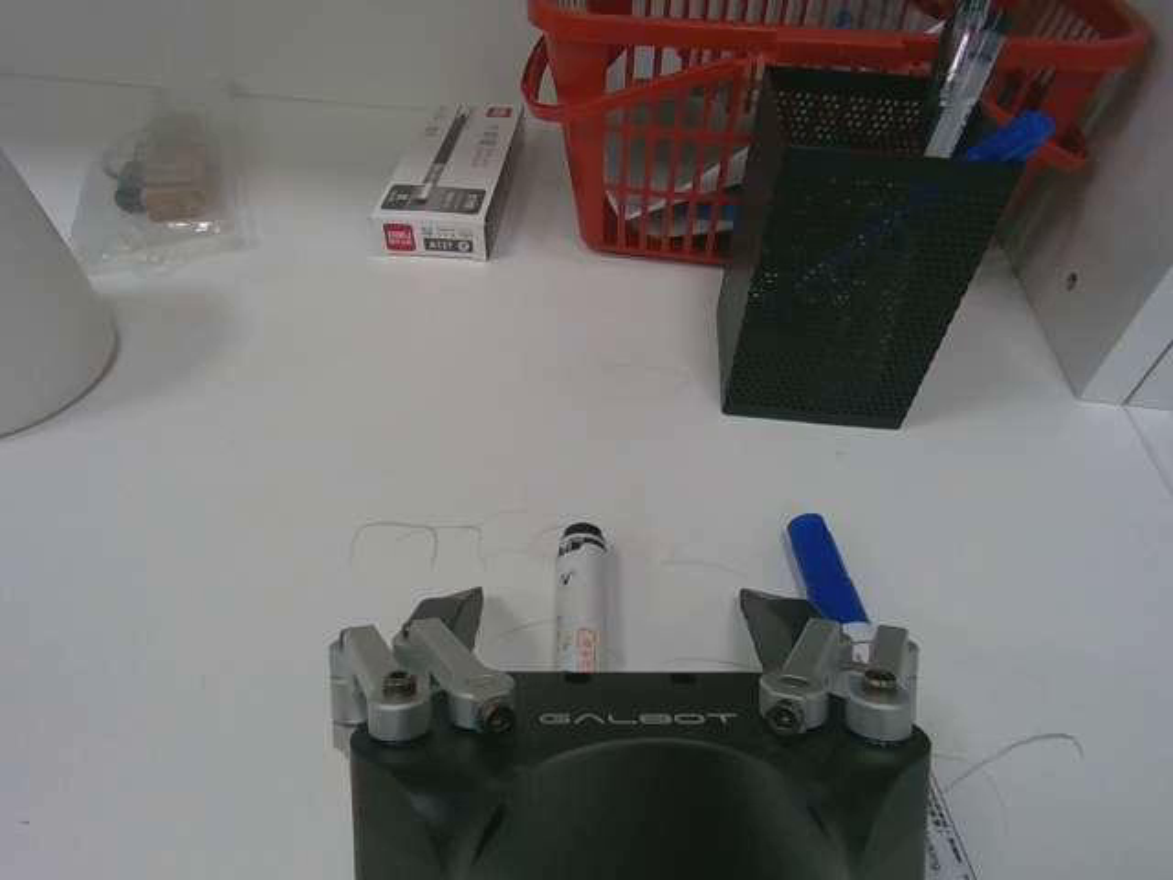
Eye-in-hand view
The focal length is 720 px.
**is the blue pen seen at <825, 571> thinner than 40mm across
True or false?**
true

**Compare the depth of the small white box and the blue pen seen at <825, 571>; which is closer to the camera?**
the blue pen

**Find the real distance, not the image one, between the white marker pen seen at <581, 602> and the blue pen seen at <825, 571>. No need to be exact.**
about 77mm

